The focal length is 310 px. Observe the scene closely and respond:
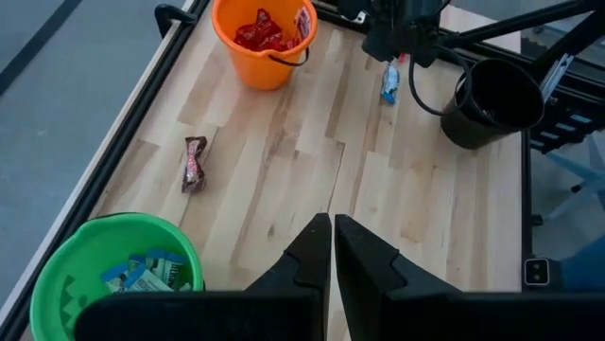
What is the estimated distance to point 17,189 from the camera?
1.23m

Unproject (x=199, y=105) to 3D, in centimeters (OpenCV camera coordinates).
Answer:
(-19.3, -12.4, 56.1)

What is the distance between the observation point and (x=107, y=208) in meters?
0.48

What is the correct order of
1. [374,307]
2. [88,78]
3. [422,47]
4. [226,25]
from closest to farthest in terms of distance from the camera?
[374,307] → [422,47] → [226,25] → [88,78]

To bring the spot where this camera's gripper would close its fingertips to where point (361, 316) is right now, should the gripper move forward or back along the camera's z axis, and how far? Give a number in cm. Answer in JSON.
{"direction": "back", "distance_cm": 3.6}

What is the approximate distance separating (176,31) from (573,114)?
2.946ft

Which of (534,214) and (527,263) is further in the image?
(534,214)

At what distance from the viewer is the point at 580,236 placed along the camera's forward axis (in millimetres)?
1509

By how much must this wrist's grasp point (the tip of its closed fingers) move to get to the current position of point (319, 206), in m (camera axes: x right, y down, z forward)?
(0.015, 0.039, 0.418)

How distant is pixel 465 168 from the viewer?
1.953ft

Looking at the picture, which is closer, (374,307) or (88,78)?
(374,307)

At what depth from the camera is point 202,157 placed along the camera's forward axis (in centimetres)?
52.8

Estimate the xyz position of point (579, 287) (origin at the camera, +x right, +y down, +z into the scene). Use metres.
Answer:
(0.432, 0.180, 0.479)

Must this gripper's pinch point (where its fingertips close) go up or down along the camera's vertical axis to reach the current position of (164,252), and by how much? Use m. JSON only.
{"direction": "down", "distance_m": 0.091}

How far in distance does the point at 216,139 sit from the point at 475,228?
494 millimetres

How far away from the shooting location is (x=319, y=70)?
628mm

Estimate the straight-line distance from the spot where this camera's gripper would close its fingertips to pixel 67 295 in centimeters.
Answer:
38.6

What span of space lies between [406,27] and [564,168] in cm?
176.9

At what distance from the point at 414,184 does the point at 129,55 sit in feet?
5.12

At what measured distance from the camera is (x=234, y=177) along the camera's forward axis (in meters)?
0.52

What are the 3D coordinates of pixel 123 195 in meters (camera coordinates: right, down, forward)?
(-0.291, 0.036, 0.486)

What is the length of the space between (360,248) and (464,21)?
85.3 cm

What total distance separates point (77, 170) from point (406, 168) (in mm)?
1350

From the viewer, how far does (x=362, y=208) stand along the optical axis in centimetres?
53.7

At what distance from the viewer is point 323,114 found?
59.2 cm

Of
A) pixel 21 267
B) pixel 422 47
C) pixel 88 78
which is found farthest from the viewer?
pixel 88 78

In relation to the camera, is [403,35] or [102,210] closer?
[403,35]
